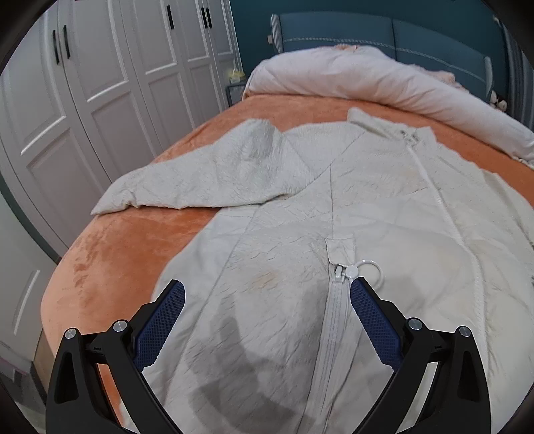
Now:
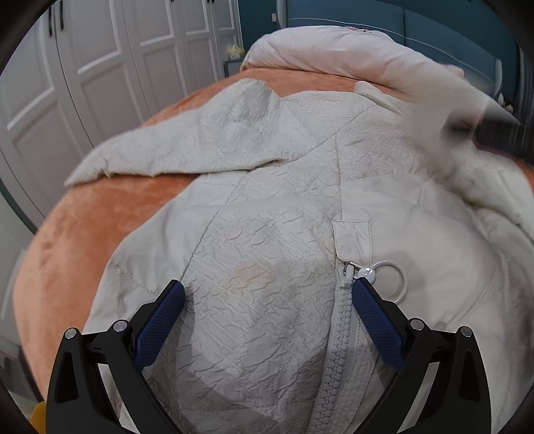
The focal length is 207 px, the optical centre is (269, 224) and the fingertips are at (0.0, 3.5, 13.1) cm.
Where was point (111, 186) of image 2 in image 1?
[140, 216]
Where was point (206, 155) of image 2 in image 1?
[225, 192]
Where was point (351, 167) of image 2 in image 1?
[342, 196]
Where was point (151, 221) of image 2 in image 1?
[187, 248]
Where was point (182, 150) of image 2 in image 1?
[203, 186]
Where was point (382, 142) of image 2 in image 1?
[369, 170]
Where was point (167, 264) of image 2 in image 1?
[204, 277]
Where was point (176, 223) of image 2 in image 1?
[208, 248]
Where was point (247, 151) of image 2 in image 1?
[258, 187]
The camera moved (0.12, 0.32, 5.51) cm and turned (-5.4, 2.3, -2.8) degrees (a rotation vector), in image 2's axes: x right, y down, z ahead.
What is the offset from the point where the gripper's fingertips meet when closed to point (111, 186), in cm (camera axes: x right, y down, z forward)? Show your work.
Same point in image 1: (140, 216)
Lens distortion: too large to triangulate
Depth: about 22.1 cm
Right of the camera: about -21.9 cm
Down from the camera: about -5.3 cm
From the fingertips = (right, down, depth) - fingertips = (-21.9, -5.3, 22.1) - (0.0, 3.5, 13.1) = (-21.9, -8.8, 9.0) cm
Would the fingertips close on that exact spot? no
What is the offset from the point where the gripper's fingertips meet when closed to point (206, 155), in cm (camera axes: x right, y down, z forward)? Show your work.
Same point in image 1: (225, 192)
Lens distortion: too large to triangulate
Depth: about 21.5 cm
Right of the camera: about -7.1 cm
Down from the camera: about -7.7 cm
From the fingertips = (right, down, depth) - fingertips = (-7.1, -7.7, 21.5) - (0.0, 3.5, 13.1) = (-7.1, -11.2, 8.4) cm
Would the fingertips close on that exact spot? no
